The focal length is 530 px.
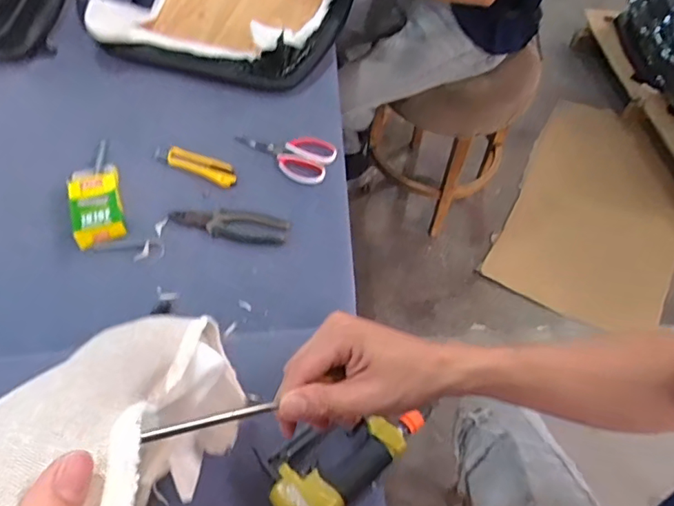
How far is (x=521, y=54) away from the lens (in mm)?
1517

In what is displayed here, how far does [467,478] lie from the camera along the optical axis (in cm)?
69.6

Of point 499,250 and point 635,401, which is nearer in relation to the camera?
point 635,401

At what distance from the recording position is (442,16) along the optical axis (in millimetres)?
1370

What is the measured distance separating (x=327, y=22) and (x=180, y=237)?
1.988ft

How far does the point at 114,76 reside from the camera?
3.512 feet

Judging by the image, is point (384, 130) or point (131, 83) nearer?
point (131, 83)

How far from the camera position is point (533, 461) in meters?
0.651

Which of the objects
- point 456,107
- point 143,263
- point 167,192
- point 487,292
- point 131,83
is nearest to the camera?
point 143,263

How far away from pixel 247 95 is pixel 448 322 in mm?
939

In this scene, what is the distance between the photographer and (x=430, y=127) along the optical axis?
5.026ft

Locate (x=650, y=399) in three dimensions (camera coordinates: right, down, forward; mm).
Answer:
(249, 116, 423)

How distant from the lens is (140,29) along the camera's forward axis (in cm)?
107.0

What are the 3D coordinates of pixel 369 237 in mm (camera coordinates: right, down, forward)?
(108, -51, 1763)

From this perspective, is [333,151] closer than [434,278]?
Yes

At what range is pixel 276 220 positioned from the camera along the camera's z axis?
2.856 ft

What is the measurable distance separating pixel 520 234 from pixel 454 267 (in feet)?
1.342

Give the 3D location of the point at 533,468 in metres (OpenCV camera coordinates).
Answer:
(0.235, 0.257, 0.637)

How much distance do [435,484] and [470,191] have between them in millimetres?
954

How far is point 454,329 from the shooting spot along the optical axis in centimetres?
162.1

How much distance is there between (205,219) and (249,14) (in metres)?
0.608

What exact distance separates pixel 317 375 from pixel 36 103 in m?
1.023

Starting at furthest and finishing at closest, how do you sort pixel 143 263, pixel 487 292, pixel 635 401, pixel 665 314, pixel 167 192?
pixel 665 314
pixel 487 292
pixel 167 192
pixel 143 263
pixel 635 401
